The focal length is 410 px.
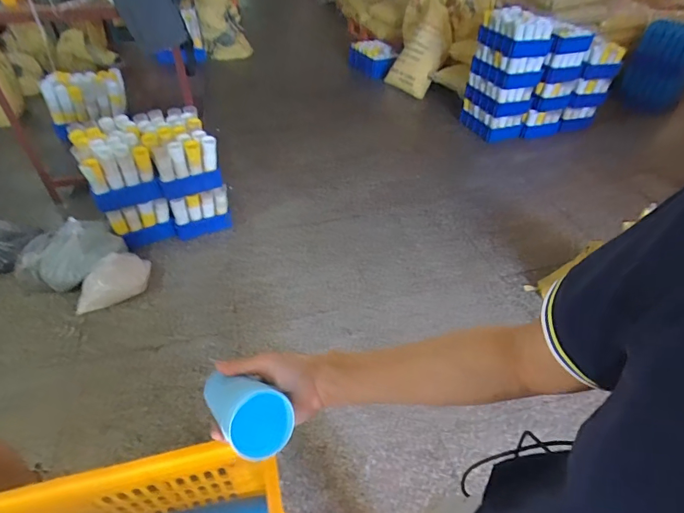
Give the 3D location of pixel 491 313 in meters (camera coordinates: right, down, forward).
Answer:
(0.607, 0.232, 1.680)

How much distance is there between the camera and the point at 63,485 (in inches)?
21.11

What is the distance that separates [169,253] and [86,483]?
1.374 metres

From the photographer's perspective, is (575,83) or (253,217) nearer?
(253,217)

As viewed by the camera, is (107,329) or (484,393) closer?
(484,393)

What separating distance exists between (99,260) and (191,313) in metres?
0.401

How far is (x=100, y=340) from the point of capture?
4.954 ft

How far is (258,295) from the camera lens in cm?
171.5

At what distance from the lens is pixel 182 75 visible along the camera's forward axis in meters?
1.832

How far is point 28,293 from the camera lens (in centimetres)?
158.8

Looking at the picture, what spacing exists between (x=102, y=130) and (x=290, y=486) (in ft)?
4.985

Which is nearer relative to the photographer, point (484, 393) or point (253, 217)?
point (484, 393)

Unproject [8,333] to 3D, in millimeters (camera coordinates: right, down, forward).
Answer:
(-1185, 273, 1470)

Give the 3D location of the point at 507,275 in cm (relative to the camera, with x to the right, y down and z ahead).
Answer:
(72.0, 8.1, 180.0)

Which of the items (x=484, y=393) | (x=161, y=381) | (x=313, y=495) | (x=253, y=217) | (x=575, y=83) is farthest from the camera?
(x=575, y=83)

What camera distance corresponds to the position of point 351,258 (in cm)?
190.5

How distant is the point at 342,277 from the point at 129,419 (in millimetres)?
946

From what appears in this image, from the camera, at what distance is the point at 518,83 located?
2265 millimetres

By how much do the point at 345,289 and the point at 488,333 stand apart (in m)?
1.350

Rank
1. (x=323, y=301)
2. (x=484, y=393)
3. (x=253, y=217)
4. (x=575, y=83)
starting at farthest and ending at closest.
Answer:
(x=575, y=83), (x=253, y=217), (x=323, y=301), (x=484, y=393)

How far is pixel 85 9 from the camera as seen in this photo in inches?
61.67

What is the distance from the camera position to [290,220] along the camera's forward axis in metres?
2.021

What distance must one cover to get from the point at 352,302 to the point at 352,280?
0.466 ft
